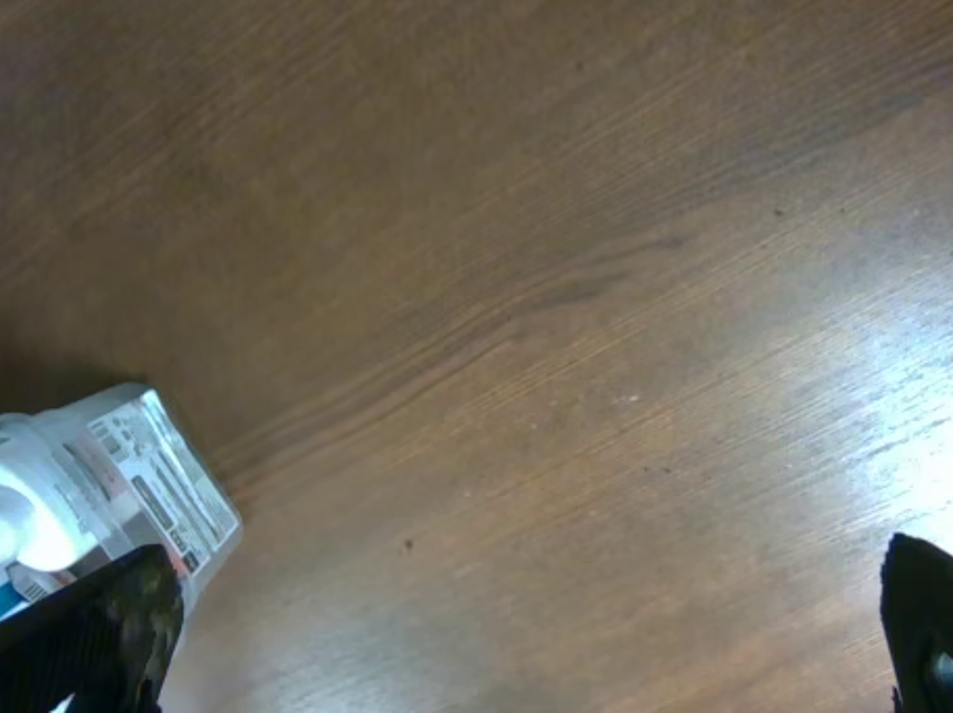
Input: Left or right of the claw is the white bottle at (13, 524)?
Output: left
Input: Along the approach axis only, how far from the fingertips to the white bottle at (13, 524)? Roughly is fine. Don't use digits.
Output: fifteen centimetres
